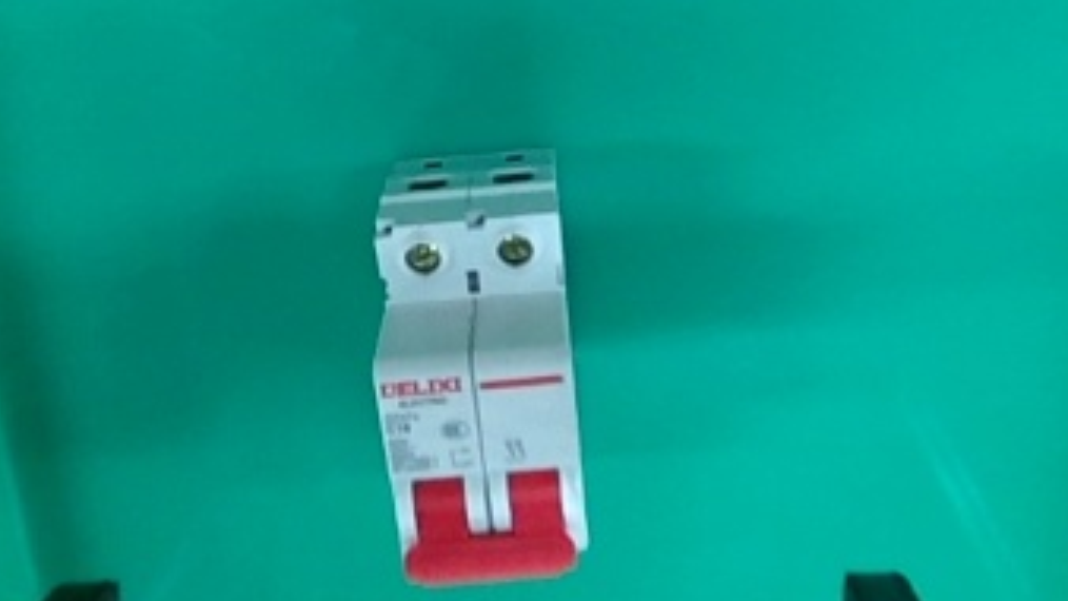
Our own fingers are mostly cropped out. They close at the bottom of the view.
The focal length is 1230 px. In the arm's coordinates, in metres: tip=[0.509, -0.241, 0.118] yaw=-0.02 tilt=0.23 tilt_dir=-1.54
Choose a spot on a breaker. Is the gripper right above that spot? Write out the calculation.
Breaker: pixel (475, 377)
Spot straight below the gripper: (494, 374)
Error right in the image ≈ -0.003 m
Error up in the image ≈ 0.000 m
Image right, in the arm's axes = (cos(yaw), sin(yaw)) = (cos(-0.02), sin(-0.02)) = (1.000, -0.020)
Image up, in the arm's axes = (-sin(yaw), cos(yaw)) = (0.020, 1.000)
Move = error right × image right + error up × image up = -0.003 × (1.000, -0.020) + 0.000 × (0.020, 1.000) = (-0.003, 0.000) m
New position = tip + move = (0.509, -0.241) + (-0.003, 0.000) = (0.506, -0.241) m
Length of the move = √((-0.003)² + 0.000²) = 0.003 m
Lined up (within 0.02 m)? 0.003 < 0.02, so yes
